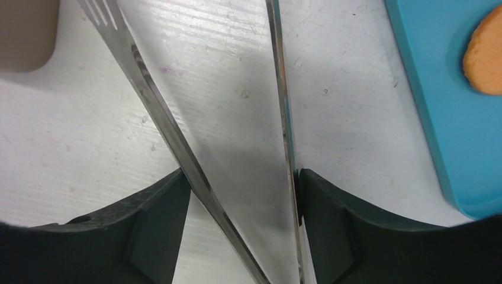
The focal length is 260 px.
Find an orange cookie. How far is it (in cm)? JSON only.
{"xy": [483, 54], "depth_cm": 12.2}
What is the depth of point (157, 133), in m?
0.147
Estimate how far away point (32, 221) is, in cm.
16.6
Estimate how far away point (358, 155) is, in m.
0.149
